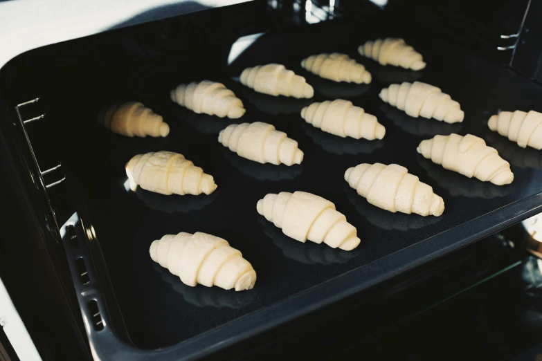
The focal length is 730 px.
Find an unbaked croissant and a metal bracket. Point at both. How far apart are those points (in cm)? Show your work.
Unbaked croissant: at (203, 261), depth ≈ 71.2 cm
Metal bracket: at (30, 144), depth ≈ 78.1 cm
Difference across the image ≈ 22.5 cm
Depth difference = 78.1 - 71.2 = 6.9 cm
Total distance = sqrt(difference across the image^2 + depth difference^2) = sqrt(22.5^2 + 6.9^2) = 23.5 cm
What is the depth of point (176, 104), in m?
0.973
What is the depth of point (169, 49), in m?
0.944
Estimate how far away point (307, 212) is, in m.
0.751
